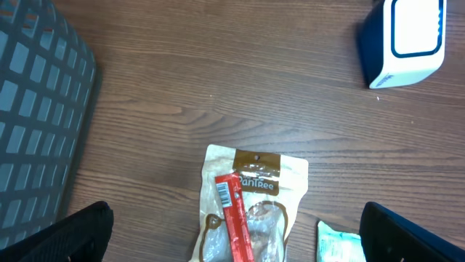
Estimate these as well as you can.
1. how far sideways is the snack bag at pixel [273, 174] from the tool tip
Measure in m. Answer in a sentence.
Centering the tool tip on the snack bag at pixel [273, 174] calls for a sideways translation of 0.058 m to the right.
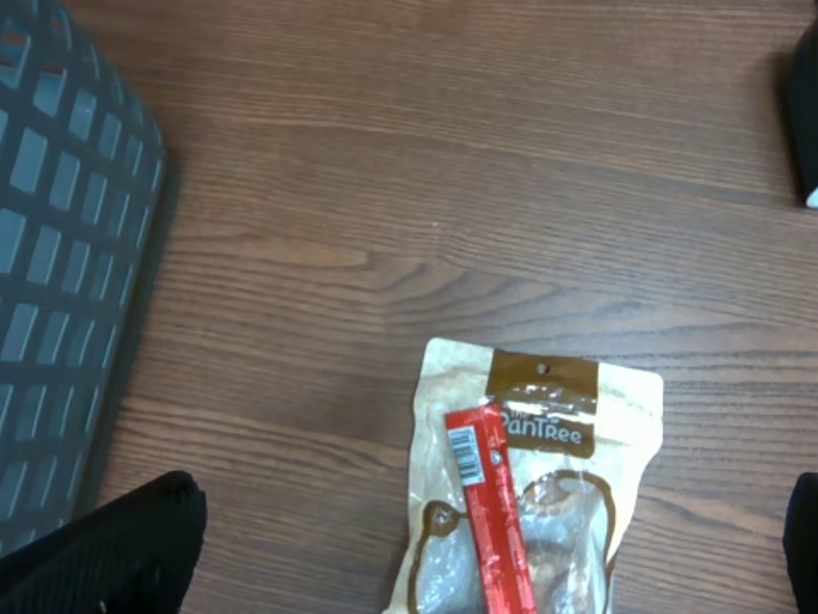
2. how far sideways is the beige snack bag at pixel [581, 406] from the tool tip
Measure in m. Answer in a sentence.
Centering the tool tip on the beige snack bag calls for a sideways translation of 0.059 m to the right.
